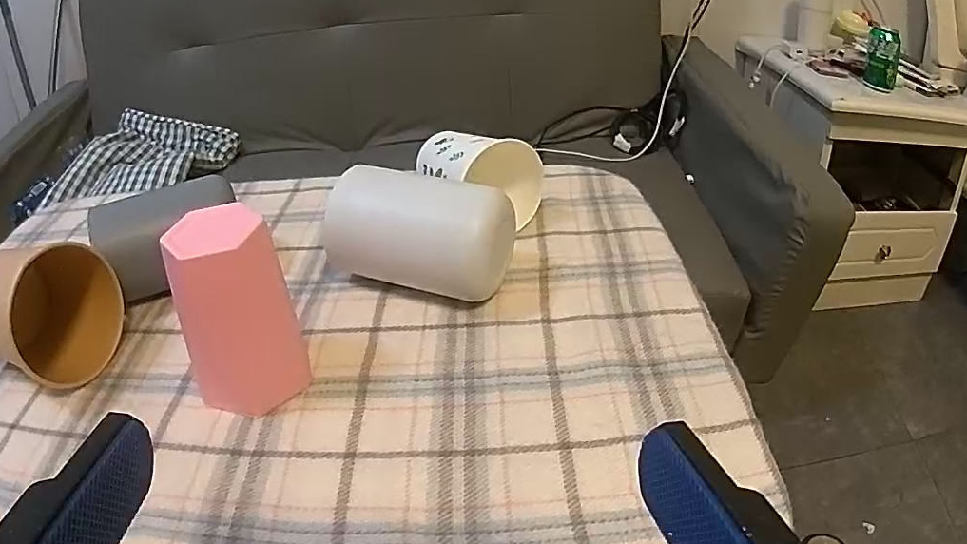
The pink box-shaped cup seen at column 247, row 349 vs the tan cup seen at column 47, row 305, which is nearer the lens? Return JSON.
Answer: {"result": "pink box-shaped cup"}
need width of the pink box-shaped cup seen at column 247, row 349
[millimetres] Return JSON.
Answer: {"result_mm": 56}
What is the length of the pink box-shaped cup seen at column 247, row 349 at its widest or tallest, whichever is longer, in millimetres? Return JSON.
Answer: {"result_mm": 110}
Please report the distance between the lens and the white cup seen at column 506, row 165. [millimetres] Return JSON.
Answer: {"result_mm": 394}
